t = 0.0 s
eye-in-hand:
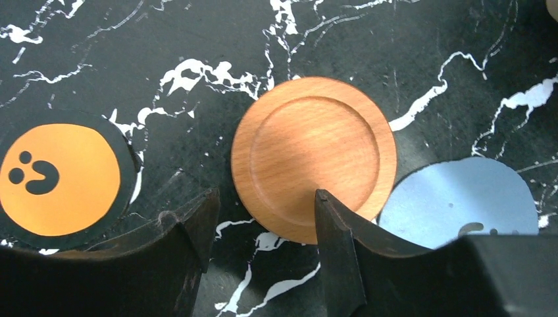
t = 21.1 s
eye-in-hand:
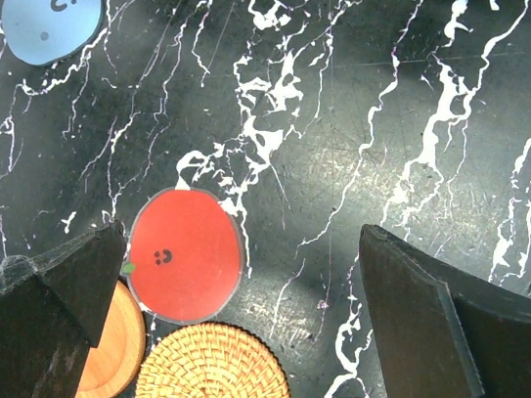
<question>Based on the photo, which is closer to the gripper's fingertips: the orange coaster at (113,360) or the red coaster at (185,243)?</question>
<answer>the red coaster</answer>
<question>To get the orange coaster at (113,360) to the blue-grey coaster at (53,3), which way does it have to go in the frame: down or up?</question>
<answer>up</answer>
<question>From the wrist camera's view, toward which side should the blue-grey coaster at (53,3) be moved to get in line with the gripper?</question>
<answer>right</answer>
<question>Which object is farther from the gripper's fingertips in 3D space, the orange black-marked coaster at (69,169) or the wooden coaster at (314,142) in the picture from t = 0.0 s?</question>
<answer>the orange black-marked coaster</answer>
